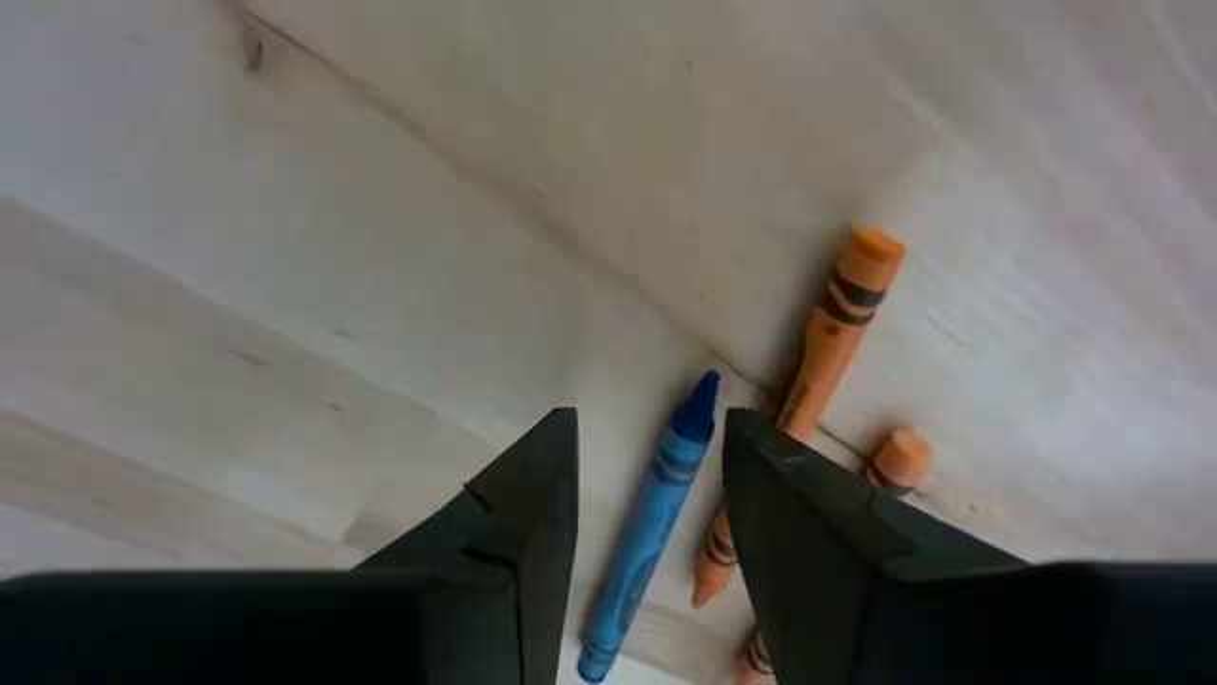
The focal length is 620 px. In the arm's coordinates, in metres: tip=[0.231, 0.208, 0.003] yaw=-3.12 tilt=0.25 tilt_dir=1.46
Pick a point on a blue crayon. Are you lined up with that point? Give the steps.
Blue crayon: at (691, 427)
Going straight down, the gripper lands at: (663, 426)
Gap right in the picture ≈ 0.005 m
Gap up in the picture ≈ 0.001 m
Picture right, in the arm's axes = (cos(yaw), sin(yaw)) = (cos(-3.12), sin(-3.12)) = (-1.000, -0.022)
Picture up, in the arm's axes = (-sin(yaw), cos(yaw)) = (0.022, -1.000)
Move = gap right · picture right + gap up · picture up = 0.005 · (-1.000, -0.022) + 0.001 · (0.022, -1.000) = (-0.005, -0.001) m
Goal = tip + move = (0.231, 0.208) + (-0.005, -0.001) = (0.226, 0.207) m
Length of the move = √((-0.005)² + (-0.001)²) = 0.005 m
Lined up (within 0.02 m)? 0.005 < 0.02, so yes
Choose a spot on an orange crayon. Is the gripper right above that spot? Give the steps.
Orange crayon: at (868, 263)
Going straight down, the gripper lands at: (663, 426)
Gap right in the picture ≈ 0.030 m
Gap up in the picture ≈ 0.033 m
Picture right, in the arm's axes = (cos(yaw), sin(yaw)) = (cos(-3.12), sin(-3.12)) = (-1.000, -0.022)
Picture up, in the arm's axes = (-sin(yaw), cos(yaw)) = (0.022, -1.000)
Move = gap right · picture right + gap up · picture up = 0.030 · (-1.000, -0.022) + 0.033 · (0.022, -1.000) = (-0.029, -0.034) m
Goal = tip + move = (0.231, 0.208) + (-0.029, -0.034) = (0.202, 0.174) m
Length of the move = √((-0.029)² + (-0.034)²) = 0.045 m
Lined up (within 0.02 m)? 0.045 ≥ 0.02, so no
